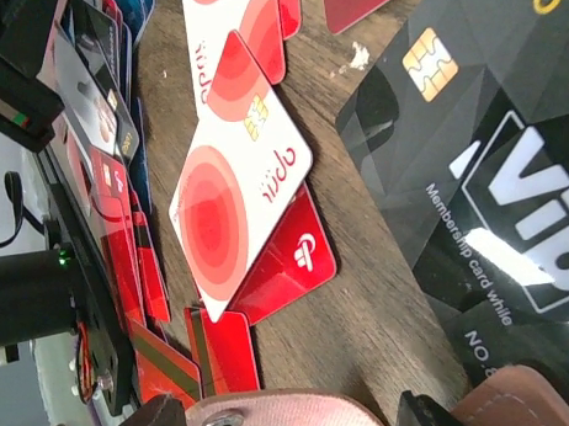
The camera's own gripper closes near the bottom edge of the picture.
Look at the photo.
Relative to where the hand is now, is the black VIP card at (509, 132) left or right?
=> I'm going with right.
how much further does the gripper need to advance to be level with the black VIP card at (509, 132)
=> Estimated 0.7 centimetres.
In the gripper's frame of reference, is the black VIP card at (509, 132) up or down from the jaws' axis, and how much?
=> You need 5.6 centimetres up.
